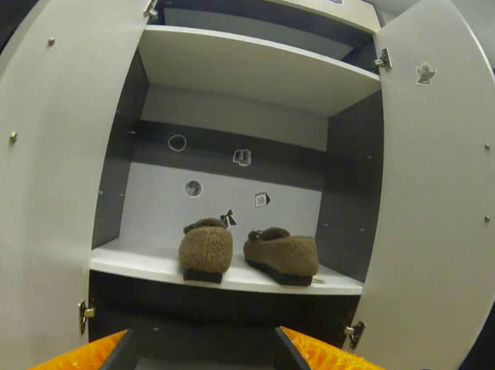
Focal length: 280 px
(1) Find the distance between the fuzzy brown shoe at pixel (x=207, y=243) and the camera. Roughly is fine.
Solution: 36 cm
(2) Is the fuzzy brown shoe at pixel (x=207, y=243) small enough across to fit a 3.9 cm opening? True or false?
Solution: false
